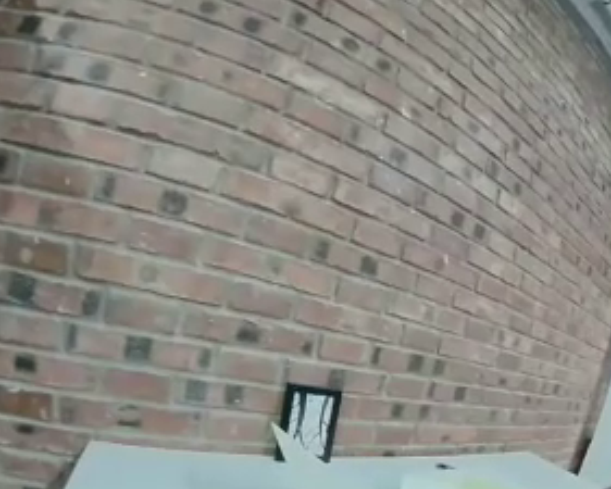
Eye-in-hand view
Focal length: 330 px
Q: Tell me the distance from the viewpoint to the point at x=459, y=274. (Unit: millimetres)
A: about 737 millimetres
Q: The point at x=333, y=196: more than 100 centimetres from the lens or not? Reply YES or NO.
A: NO
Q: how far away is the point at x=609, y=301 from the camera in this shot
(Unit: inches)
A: about 41.6 inches
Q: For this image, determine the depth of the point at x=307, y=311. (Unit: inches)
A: about 23.7 inches
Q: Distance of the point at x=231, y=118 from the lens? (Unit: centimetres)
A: about 58.3 centimetres
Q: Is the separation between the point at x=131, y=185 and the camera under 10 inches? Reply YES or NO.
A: NO
